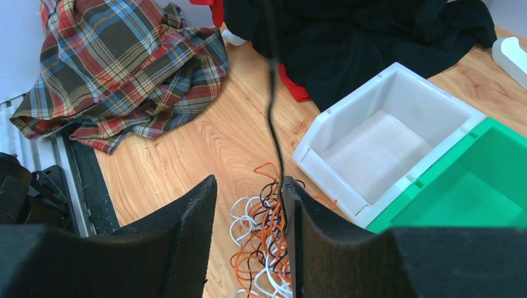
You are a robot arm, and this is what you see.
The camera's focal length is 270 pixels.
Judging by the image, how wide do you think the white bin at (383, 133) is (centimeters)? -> Roughly 11.9 centimeters.
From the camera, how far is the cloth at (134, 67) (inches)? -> Maybe 15.1 inches.
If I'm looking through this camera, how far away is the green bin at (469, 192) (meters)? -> That's 0.323 meters.
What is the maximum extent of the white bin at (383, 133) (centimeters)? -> That's around 18.4 centimeters.
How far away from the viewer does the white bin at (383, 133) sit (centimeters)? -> 38.0 centimeters.
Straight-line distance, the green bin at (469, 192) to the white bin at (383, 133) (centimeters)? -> 12.4 centimeters
